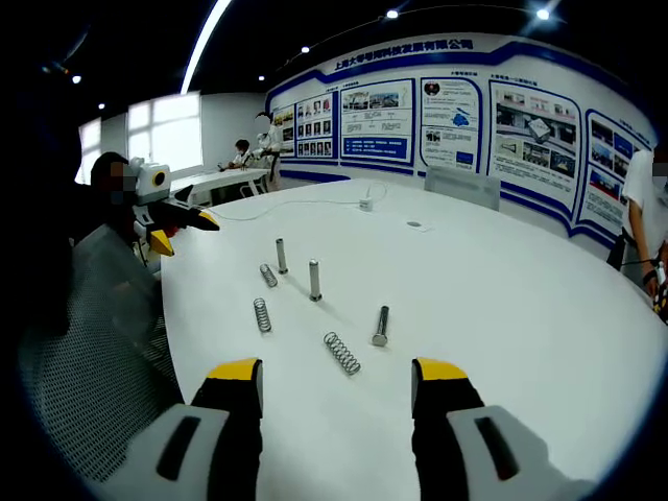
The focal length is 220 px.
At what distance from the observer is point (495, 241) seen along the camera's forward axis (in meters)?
0.491

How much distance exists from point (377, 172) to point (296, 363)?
2.694 m

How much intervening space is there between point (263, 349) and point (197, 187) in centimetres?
215.4

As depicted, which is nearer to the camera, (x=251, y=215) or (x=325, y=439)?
(x=325, y=439)

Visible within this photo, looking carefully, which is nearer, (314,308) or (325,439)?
(325,439)

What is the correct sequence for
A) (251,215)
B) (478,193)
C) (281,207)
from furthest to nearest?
1. (478,193)
2. (281,207)
3. (251,215)

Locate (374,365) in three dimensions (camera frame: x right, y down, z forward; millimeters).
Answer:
(37, 108, 202)

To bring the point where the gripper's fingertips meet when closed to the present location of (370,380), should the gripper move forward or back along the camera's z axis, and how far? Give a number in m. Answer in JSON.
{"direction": "forward", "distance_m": 0.061}

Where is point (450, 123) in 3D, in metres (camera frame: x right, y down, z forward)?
(1.094, -1.311, 1.648)

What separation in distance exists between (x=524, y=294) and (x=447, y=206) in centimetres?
59.8

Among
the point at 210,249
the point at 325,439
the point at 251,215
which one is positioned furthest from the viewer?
the point at 251,215

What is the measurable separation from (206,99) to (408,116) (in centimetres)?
386.7

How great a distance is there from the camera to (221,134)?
350.8 cm

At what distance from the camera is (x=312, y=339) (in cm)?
23.4

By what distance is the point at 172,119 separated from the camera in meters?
2.644

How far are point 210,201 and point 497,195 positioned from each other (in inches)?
170.91

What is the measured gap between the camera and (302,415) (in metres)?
0.152

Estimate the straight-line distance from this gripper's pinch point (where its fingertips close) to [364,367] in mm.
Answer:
92

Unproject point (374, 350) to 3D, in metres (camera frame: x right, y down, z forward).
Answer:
(0.039, 0.098, 0.220)

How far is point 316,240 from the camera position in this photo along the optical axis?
0.475 m

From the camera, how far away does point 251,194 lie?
2.318m

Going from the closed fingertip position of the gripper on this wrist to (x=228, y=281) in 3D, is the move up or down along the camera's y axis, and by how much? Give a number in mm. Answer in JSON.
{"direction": "up", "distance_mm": 24}

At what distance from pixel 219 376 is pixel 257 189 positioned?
2.642m

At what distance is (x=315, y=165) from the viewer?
3.371m

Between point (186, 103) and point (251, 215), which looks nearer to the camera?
point (251, 215)

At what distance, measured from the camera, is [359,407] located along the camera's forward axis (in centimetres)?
16.1

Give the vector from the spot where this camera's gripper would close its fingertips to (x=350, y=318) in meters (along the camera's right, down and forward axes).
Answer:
(0.011, 0.013, 0.139)
